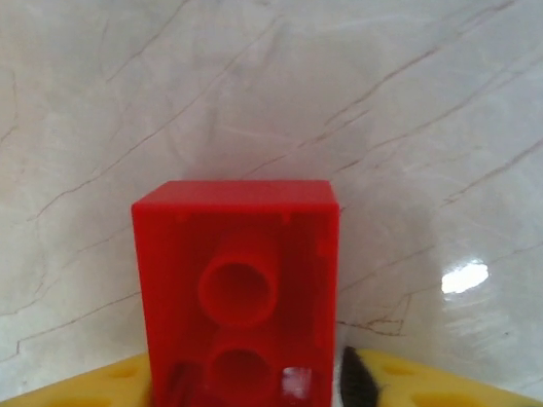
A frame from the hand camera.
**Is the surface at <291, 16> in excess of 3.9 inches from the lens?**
no

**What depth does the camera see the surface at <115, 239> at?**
3.4 inches, roughly.

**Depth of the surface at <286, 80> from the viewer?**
It's roughly 3.0 inches from the lens.

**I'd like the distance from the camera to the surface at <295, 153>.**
Around 3.1 inches.

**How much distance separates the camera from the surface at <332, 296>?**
That's 2.9 inches.

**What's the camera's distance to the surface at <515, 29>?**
Maybe 2.8 inches.

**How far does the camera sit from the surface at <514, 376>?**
It's 3.5 inches away.

